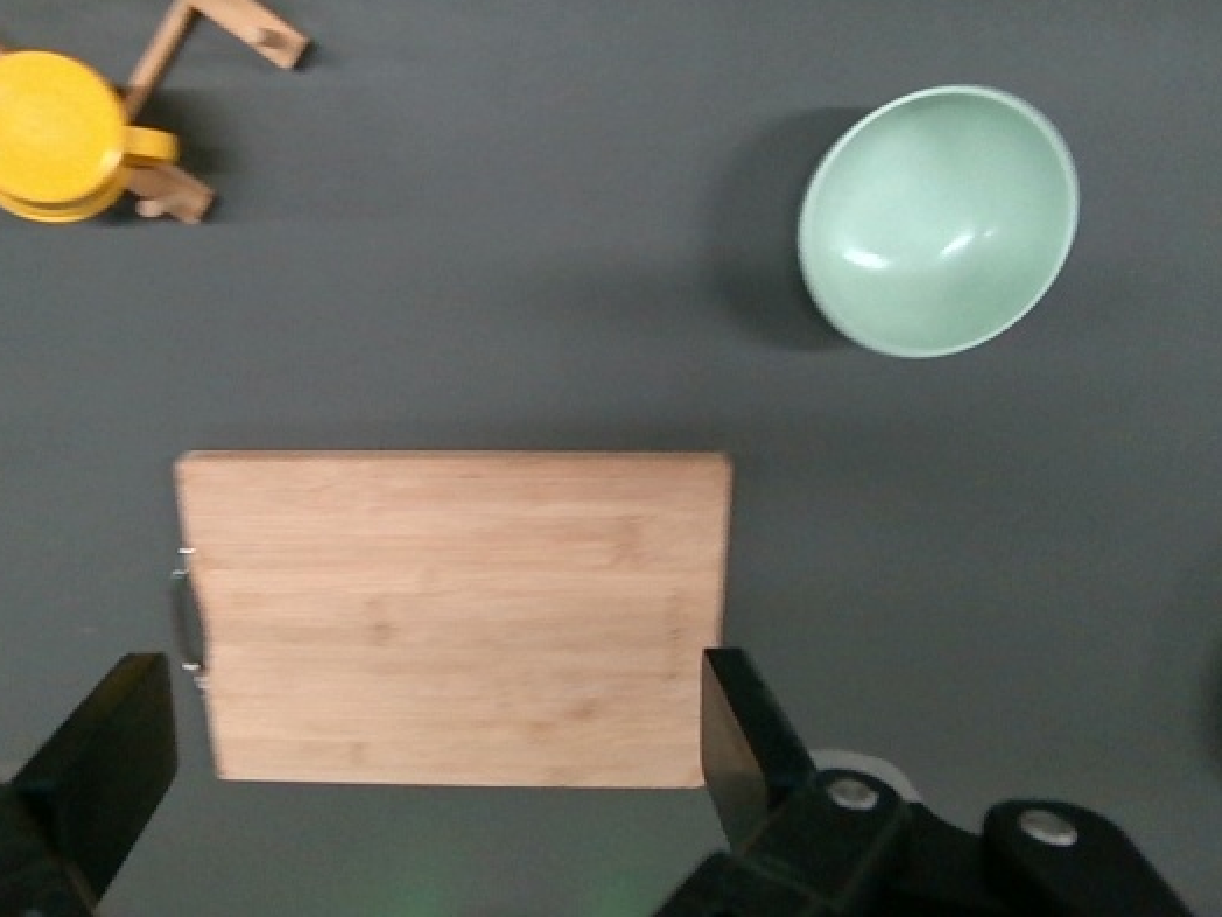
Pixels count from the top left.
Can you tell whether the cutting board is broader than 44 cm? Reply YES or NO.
NO.

